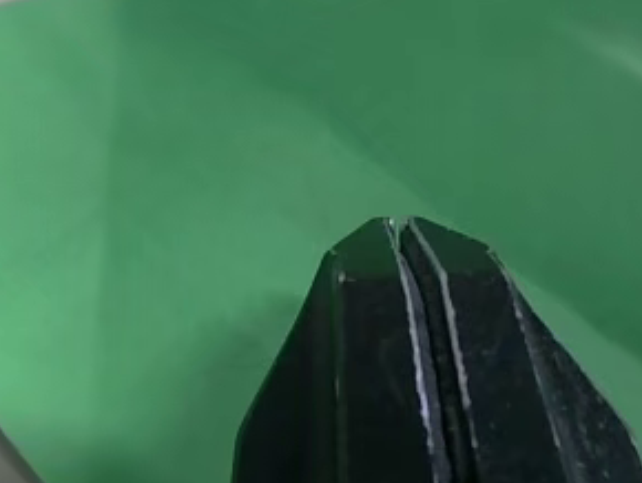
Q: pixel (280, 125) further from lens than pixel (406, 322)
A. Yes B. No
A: A
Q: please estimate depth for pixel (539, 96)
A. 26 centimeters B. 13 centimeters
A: B
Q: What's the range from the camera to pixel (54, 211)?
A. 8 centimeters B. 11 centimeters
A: B
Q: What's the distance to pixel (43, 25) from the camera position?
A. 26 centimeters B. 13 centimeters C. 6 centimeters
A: B
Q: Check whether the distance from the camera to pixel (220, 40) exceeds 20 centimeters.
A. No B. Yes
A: A
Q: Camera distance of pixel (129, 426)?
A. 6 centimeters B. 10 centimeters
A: B
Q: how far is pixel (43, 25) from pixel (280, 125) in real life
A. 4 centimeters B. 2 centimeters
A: A
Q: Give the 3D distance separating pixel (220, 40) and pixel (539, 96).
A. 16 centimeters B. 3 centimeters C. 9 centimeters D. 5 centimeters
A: D
